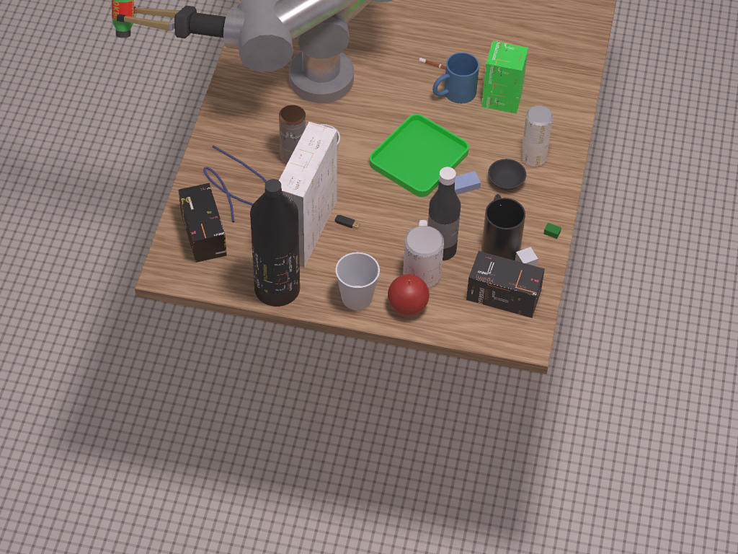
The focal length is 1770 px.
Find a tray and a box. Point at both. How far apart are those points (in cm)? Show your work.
Tray: pixel (418, 154), depth ≈ 360.9 cm
Box: pixel (504, 76), depth ≈ 360.4 cm
Difference in the image plane ≈ 23.6 cm
Depth difference = 360.9 − 360.4 = 0.5 cm
Total distance = √(difference in the image plane² + depth difference²) = √(23.6² + 0.5²) = 23.6 cm
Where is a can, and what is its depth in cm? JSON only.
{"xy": [290, 130], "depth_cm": 349.4}
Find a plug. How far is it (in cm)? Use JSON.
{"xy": [347, 221], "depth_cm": 349.3}
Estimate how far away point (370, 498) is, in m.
3.95
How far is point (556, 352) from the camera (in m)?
4.19
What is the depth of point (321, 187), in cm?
338.0
